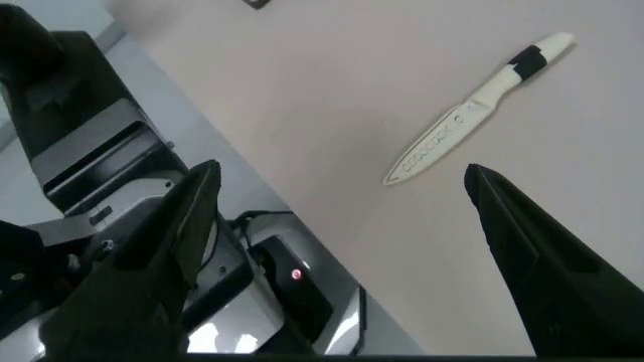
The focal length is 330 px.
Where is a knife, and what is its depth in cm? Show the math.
Location: (473, 109)
Edge pixels: (386, 185), (561, 33)
Apparent size = sqrt((561 - 386)**2 + (185 - 33)**2) = 232 px
Physical size ~ 21.6 cm
Distance = focal length * physical size / apparent size = 330 * 21.6 / 232 = 30.7 cm
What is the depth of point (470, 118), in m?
0.300
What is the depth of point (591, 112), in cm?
27.9
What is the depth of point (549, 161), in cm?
27.6
